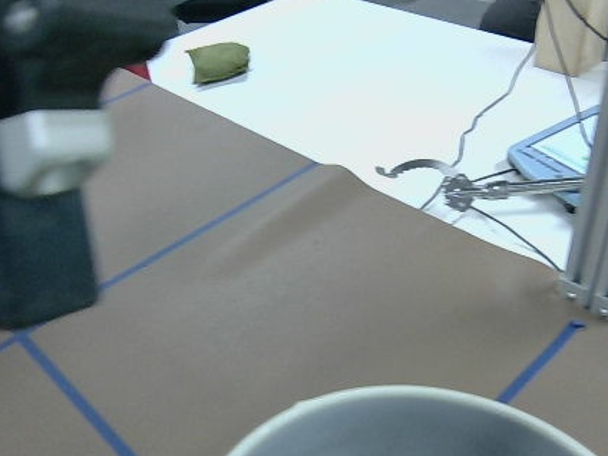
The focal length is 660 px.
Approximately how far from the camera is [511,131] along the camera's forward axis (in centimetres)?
106.8

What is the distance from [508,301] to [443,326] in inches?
2.74

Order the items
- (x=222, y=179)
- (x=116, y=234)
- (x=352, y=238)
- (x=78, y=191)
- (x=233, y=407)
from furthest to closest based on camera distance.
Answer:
1. (x=222, y=179)
2. (x=116, y=234)
3. (x=352, y=238)
4. (x=233, y=407)
5. (x=78, y=191)

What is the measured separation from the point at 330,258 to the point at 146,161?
13.38 inches

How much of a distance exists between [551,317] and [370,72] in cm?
81.7

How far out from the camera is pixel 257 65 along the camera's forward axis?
1398 millimetres

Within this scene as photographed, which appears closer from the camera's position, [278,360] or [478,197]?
[278,360]

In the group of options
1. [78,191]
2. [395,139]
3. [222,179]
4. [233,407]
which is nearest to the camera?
[78,191]

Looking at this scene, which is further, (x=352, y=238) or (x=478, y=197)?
(x=478, y=197)

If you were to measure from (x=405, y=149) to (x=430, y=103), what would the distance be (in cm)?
16.1

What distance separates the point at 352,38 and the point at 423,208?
67.8 cm

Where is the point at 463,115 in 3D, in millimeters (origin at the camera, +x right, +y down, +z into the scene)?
(274, -193, 1129)

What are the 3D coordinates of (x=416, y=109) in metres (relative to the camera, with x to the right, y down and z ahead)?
(0.199, -0.208, 1.167)

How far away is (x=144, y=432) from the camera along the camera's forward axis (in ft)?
1.807

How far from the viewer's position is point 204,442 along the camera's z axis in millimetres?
535

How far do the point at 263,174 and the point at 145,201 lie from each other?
0.487ft

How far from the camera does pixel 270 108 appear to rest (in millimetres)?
1236

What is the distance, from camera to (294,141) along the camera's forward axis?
44.46 inches

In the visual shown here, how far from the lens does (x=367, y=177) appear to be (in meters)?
1.011

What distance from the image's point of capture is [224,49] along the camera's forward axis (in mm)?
1381

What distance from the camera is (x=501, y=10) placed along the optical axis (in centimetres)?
143.1

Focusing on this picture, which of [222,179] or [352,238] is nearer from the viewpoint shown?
[352,238]

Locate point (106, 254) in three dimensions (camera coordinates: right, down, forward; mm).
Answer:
(-220, 30, 757)
